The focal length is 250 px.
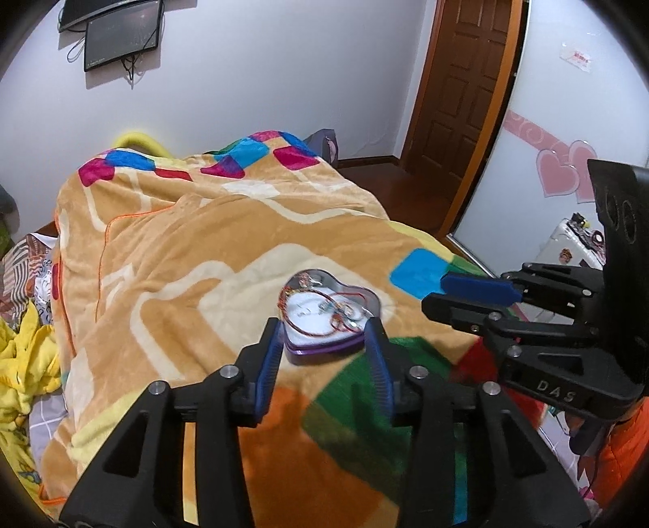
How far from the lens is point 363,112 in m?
1.629

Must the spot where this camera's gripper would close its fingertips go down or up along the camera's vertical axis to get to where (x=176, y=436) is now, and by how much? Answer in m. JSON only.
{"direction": "down", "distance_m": 0.022}

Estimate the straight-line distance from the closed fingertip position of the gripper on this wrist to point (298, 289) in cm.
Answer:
13.5

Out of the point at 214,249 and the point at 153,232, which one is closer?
the point at 214,249

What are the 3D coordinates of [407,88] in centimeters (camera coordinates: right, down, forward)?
(68.9, -146.4, 165.0)

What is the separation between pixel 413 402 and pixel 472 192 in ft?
4.197

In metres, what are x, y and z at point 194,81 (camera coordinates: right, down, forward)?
(-0.667, -0.920, 0.890)

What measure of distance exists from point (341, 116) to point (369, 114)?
10.60 inches

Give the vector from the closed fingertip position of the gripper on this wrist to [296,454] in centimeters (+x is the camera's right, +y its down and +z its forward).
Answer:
(-2.0, 10.3, 0.9)

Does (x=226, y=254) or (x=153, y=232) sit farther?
(x=153, y=232)

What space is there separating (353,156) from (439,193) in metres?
0.775

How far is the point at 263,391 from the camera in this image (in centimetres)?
7.5

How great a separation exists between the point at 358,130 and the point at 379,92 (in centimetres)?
36.5

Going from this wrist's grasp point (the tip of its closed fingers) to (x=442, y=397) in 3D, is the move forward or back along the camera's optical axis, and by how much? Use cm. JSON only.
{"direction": "back", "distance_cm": 6.7}

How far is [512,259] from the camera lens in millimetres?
958

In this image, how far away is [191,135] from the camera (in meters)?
1.093

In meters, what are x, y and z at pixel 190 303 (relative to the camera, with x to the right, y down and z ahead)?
(-0.147, 0.045, 0.241)

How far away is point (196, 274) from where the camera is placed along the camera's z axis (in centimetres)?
26.4

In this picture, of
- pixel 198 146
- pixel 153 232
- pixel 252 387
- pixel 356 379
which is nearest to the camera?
pixel 252 387

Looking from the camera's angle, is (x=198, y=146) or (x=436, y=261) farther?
(x=198, y=146)

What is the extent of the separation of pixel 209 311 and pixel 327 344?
130mm

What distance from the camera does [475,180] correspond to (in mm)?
1003

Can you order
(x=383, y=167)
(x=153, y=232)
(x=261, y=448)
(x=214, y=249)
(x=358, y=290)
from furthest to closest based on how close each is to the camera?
(x=383, y=167), (x=153, y=232), (x=214, y=249), (x=358, y=290), (x=261, y=448)

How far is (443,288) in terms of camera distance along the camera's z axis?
0.528ft

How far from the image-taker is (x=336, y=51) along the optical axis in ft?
3.822

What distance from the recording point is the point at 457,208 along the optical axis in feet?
3.711

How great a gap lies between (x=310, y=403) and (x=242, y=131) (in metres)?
1.468
